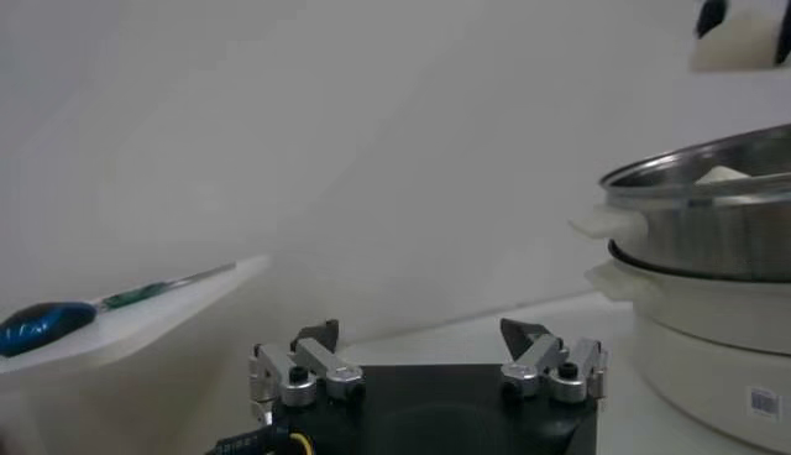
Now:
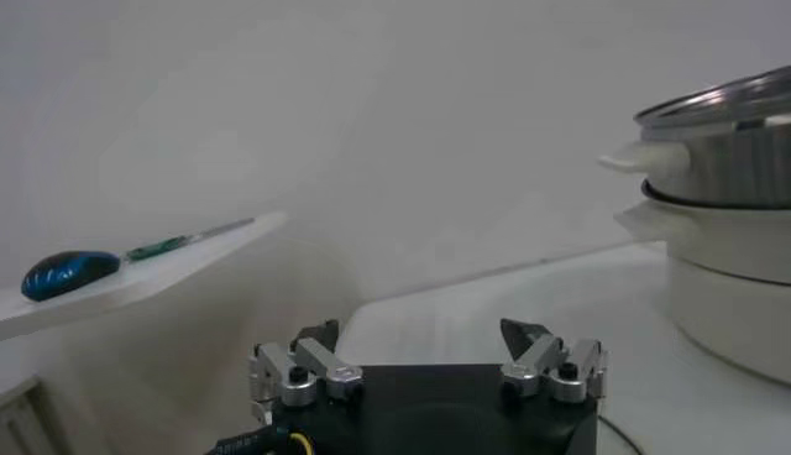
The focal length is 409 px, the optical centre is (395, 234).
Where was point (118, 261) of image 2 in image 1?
[94, 311]
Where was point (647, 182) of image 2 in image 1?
[612, 242]
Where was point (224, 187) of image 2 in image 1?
[205, 229]
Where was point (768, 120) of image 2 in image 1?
[715, 200]
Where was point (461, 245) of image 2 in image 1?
[440, 289]
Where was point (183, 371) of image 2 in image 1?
[154, 416]
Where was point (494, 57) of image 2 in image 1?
[471, 112]
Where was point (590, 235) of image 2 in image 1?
[563, 280]
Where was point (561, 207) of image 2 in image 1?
[535, 253]
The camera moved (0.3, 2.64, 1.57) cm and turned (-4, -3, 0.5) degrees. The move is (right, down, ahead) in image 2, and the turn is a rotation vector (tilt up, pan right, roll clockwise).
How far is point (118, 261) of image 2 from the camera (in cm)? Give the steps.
In image 1: (94, 311)
Lens distortion: small
Without the rotation = (94, 311) rotated by (4, 3, -0.5) degrees = (129, 282)
Disparity in y = 282 - 261 = 21 px
Pixels from centre = 282 - 234 = 48 px
Depth = (focal length * move down - pixels from centre * move ahead) / disparity = (409 * 2.64 - 48 * 1.57) / 21 = (1079.76 - 75.36) / 21 = 1004.4 / 21 = 47.8 cm
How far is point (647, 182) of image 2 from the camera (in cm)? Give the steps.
In image 1: (612, 242)
Lens distortion: small
Without the rotation = (612, 242) rotated by (4, 3, -0.5) degrees = (640, 211)
Disparity in y = 211 - 182 = 29 px
Pixels from centre = 211 - 234 = -23 px
Depth = (focal length * move down - pixels from centre * move ahead) / disparity = (409 * 2.64 - (-23) * 1.57) / 29 = (1079.76 - (-36.11)) / 29 = 1115.87 / 29 = 38.5 cm
